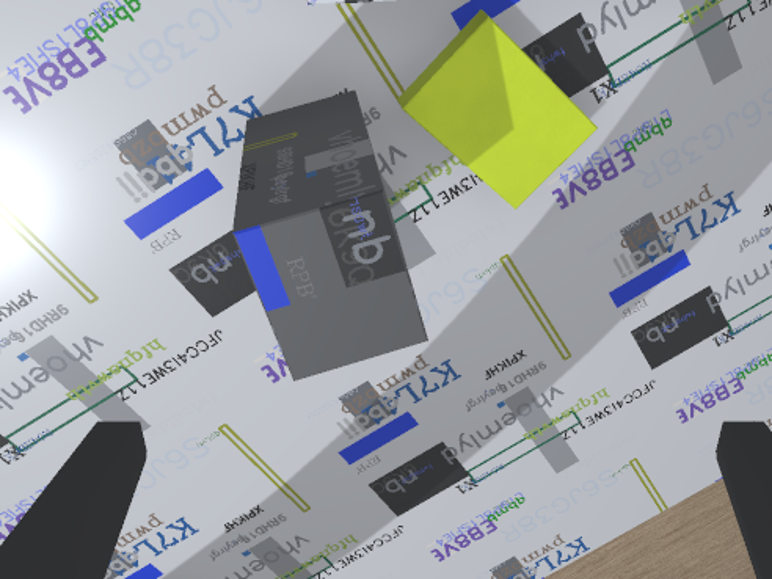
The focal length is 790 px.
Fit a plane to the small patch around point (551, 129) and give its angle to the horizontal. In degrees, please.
0 deg
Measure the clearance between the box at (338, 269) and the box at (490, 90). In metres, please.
0.019 metres
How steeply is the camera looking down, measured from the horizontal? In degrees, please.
59 deg
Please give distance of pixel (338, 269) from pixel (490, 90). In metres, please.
0.143 metres
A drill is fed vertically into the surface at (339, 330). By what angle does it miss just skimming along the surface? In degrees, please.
90 deg
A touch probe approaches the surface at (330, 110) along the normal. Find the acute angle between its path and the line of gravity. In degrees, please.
90 deg
